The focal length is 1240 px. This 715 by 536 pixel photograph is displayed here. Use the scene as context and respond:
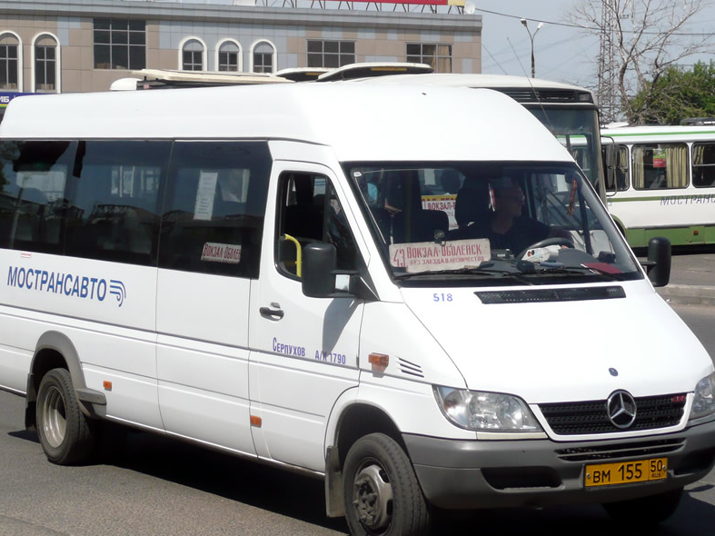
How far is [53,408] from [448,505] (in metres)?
3.75

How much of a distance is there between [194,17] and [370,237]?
65.6m

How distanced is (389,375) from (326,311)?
1.84ft

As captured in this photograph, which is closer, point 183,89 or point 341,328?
point 341,328

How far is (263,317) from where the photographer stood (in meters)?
6.48

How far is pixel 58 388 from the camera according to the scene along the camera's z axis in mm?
8150

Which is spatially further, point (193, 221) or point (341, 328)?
point (193, 221)

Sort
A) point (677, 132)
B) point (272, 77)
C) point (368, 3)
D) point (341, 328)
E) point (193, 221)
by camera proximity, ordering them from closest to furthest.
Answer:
point (341, 328) < point (193, 221) < point (272, 77) < point (677, 132) < point (368, 3)

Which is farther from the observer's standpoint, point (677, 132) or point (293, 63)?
point (293, 63)

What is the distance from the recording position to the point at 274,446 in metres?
6.49

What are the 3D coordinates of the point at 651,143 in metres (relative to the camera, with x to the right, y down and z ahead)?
(6.64, -2.80, 27.94)

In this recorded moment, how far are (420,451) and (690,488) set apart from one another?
8.15 ft

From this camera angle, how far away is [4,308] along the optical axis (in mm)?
8786

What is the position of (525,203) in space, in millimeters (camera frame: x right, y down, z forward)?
(871, -332, 6417)

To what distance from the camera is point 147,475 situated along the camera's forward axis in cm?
790

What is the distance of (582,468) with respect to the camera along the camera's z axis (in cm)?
547

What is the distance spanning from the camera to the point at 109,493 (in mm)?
7326

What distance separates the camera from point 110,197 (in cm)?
792

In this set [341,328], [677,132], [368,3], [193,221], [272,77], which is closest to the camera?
[341,328]

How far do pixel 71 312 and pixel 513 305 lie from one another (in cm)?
346

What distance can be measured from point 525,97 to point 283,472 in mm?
9991

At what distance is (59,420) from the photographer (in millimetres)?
8299

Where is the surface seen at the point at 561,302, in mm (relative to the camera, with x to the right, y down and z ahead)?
(964, 161, 5865)
